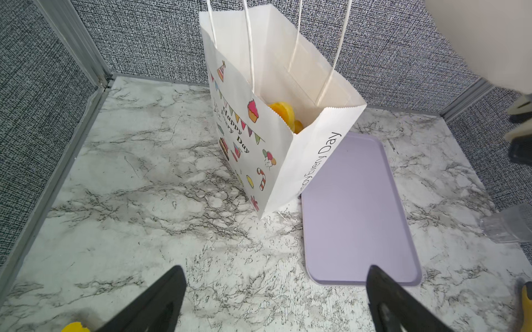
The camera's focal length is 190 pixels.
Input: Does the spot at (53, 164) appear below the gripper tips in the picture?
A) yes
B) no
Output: B
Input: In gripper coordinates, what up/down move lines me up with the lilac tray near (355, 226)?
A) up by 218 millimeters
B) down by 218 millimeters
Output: B
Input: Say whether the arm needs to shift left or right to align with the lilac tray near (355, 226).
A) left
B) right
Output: B
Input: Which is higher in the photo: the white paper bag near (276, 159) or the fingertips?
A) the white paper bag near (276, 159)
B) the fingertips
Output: A
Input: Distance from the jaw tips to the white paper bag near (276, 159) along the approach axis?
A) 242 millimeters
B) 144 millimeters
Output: B
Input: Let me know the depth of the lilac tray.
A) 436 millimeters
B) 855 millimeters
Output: A
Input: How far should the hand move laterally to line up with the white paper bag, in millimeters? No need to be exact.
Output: right by 5 millimeters
